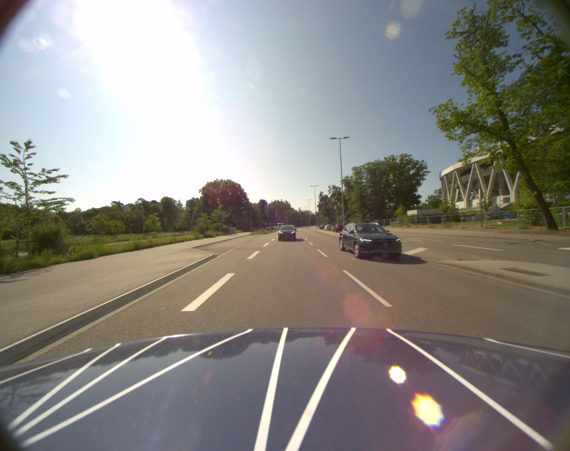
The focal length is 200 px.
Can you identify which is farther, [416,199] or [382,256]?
[416,199]

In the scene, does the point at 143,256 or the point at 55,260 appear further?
the point at 143,256

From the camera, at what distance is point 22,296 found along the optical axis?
5.13 meters

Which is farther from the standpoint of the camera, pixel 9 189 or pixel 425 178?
pixel 425 178

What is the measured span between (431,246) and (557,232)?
1098 centimetres

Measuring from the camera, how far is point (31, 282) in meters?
6.87

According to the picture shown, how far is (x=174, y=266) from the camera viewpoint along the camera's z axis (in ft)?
27.6

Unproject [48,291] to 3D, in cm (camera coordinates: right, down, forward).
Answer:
(-655, 175, 552)

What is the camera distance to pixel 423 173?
6901cm

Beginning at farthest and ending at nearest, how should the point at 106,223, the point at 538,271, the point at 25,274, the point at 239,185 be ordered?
the point at 239,185 → the point at 106,223 → the point at 25,274 → the point at 538,271

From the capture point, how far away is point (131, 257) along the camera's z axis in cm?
1209

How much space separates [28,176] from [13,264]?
4.36 m

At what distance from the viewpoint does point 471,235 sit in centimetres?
1900

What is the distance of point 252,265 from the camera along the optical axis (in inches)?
342

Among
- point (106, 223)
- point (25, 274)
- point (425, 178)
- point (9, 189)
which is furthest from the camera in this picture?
point (425, 178)

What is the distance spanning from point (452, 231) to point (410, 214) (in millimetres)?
29478

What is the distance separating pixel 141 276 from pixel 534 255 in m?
16.7

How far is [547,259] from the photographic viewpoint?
27.6 ft

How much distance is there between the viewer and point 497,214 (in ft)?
176

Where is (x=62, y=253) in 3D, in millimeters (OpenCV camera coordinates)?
(-13502, 1550, 12072)

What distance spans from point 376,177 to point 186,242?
2505 inches

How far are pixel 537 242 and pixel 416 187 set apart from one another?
63.0 m

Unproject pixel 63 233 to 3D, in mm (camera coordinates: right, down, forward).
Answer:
(-13351, 373, 12026)
